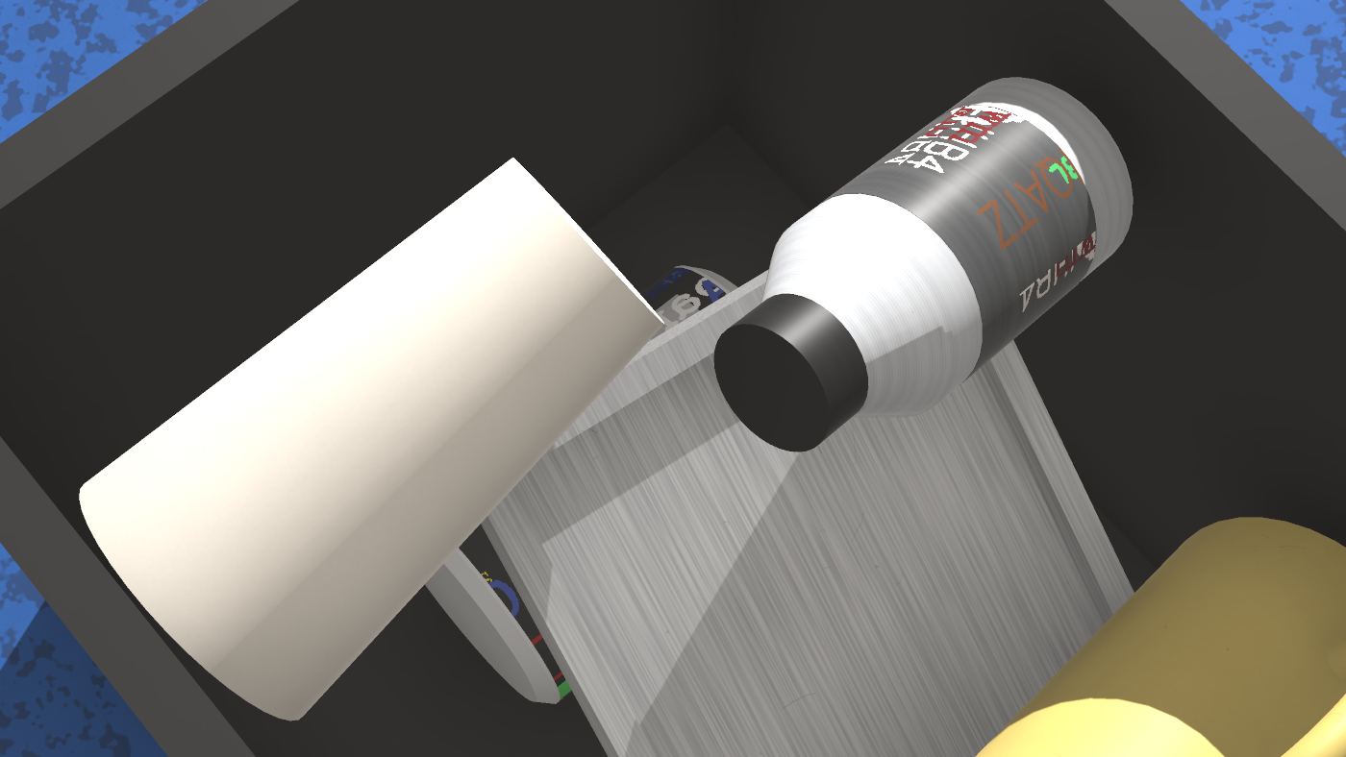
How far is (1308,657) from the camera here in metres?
0.529

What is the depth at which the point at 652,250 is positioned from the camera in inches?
28.14

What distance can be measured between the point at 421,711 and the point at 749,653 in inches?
5.97

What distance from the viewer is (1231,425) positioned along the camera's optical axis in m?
0.580

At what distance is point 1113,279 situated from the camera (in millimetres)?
581

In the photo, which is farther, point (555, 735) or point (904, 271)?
point (555, 735)

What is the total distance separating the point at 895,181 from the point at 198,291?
0.180 m

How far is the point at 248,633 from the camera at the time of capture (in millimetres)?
457

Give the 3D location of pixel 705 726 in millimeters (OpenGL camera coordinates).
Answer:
(7, -80, -539)

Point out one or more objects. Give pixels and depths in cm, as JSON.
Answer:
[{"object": "cup", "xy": [366, 442], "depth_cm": 45.6}]

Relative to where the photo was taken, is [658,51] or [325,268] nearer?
[325,268]

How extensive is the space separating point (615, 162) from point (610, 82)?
0.168 feet

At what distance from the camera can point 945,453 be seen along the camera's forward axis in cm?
55.8

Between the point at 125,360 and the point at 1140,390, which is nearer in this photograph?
the point at 125,360

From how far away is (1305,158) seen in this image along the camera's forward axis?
1.596 feet

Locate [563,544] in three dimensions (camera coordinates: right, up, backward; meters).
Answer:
(-0.024, -0.037, -0.524)

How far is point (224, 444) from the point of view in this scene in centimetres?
46.0

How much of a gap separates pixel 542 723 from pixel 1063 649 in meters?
0.162
